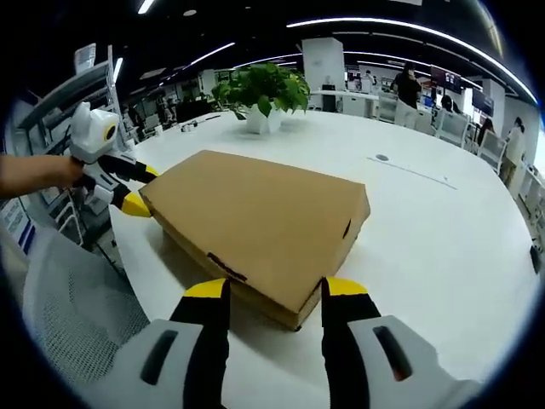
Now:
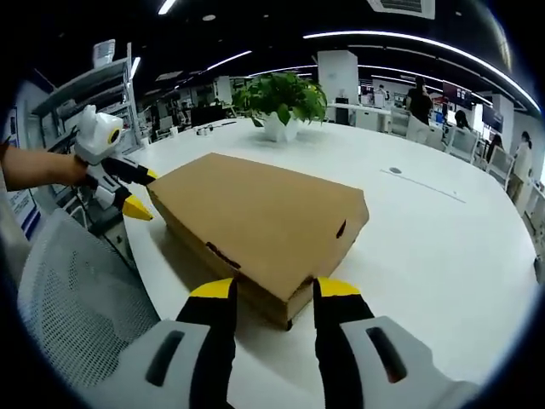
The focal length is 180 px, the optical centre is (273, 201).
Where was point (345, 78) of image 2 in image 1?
[331, 65]
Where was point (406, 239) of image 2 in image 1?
[394, 230]
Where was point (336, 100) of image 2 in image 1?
[323, 87]
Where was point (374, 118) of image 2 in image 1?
[361, 103]
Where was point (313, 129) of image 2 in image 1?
[297, 118]
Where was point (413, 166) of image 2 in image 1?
[402, 152]
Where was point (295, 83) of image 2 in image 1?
[276, 74]
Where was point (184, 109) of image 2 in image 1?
[170, 105]
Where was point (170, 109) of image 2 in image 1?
[159, 105]
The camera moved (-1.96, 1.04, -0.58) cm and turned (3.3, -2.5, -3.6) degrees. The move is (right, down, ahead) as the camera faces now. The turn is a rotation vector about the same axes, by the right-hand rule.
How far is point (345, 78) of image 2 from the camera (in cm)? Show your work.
Match in image 1: (331, 65)
Lens distortion: too large to triangulate
Depth by eye ≈ 424.1 cm
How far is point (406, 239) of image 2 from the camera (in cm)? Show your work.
Match in image 1: (394, 230)
Lens distortion: too large to triangulate
Depth by eye ≈ 22.8 cm
